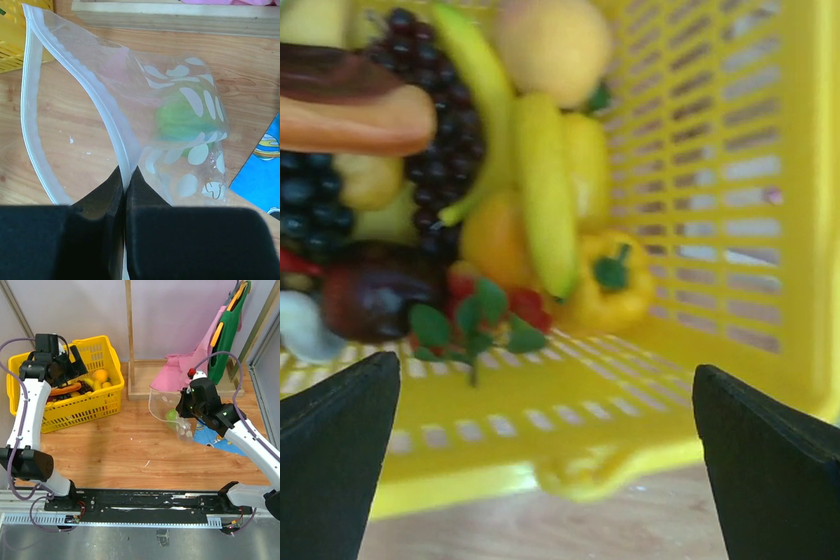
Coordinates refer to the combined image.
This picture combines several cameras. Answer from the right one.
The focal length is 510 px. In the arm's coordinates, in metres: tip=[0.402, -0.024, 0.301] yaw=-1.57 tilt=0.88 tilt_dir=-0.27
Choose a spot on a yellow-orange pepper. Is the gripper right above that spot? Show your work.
Yellow-orange pepper: at (608, 282)
Going straight down, the gripper lands at: (459, 322)
Offset right in the picture ≈ 0.103 m
Offset up in the picture ≈ 0.027 m
Picture right, in the arm's axes = (cos(yaw), sin(yaw)) = (cos(-1.57), sin(-1.57)) = (0.001, -1.000)
Picture up, in the arm's axes = (-sin(yaw), cos(yaw)) = (1.000, 0.001)
Move = offset right × picture right + offset up × picture up = 0.103 × (0.001, -1.000) + 0.027 × (1.000, 0.001) = (0.027, -0.103) m
Goal = tip + move = (0.402, -0.024) + (0.027, -0.103) = (0.429, -0.127) m
Distance to move = √(0.027² + (-0.103)²) = 0.106 m
Lined up (within 0.02 m)? 0.106 ≥ 0.02, so no
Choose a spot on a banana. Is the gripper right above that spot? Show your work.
Banana: at (541, 184)
Going straight down, the gripper lands at: (459, 322)
Offset right in the picture ≈ 0.050 m
Offset up in the picture ≈ 0.089 m
Picture right, in the arm's axes = (cos(yaw), sin(yaw)) = (cos(-1.57), sin(-1.57)) = (0.001, -1.000)
Picture up, in the arm's axes = (-sin(yaw), cos(yaw)) = (1.000, 0.001)
Move = offset right × picture right + offset up × picture up = 0.050 × (0.001, -1.000) + 0.089 × (1.000, 0.001) = (0.089, -0.050) m
Goal = tip + move = (0.402, -0.024) + (0.089, -0.050) = (0.491, -0.074) m
Distance to move = √(0.089² + (-0.050)²) = 0.102 m
Lined up (within 0.02 m)? 0.102 ≥ 0.02, so no
